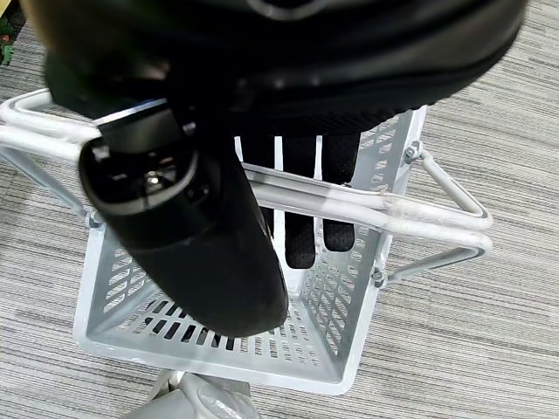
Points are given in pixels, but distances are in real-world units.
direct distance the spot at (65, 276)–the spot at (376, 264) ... 24.1 inches.
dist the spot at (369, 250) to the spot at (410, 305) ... 16.6 inches.
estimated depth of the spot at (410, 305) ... 23.0 inches.
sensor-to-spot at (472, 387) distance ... 21.7 inches.
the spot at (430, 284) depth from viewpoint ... 23.6 inches.
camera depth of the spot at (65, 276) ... 21.4 inches.
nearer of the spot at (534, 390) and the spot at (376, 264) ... The spot at (376, 264).
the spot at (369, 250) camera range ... 10.0 inches.
